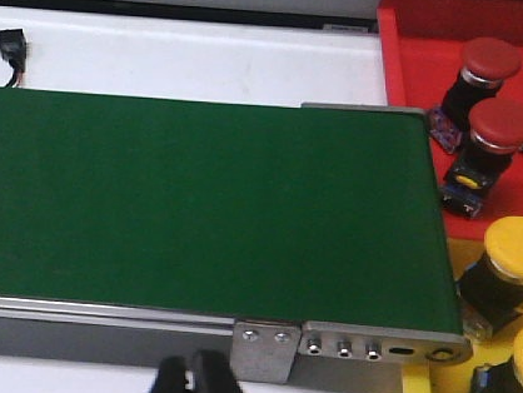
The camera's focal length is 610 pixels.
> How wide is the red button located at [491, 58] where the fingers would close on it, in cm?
approx. 3.6 cm
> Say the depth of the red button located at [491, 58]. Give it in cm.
approx. 39.9 cm
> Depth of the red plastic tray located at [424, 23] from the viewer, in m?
approx. 0.516 m
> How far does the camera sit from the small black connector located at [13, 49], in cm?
approx. 50.0 cm
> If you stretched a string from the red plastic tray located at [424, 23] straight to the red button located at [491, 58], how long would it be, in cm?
approx. 13.3 cm
